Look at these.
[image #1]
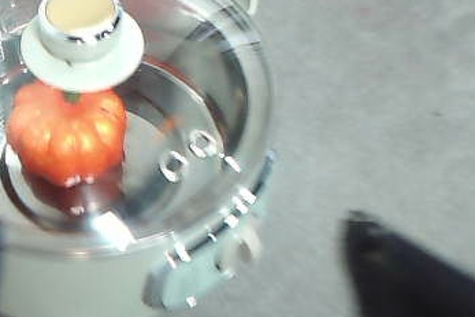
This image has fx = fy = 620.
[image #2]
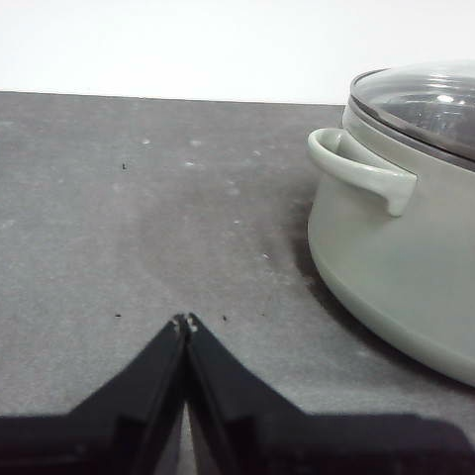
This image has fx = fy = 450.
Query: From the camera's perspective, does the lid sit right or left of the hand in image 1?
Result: left
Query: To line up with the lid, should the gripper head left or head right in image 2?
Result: right
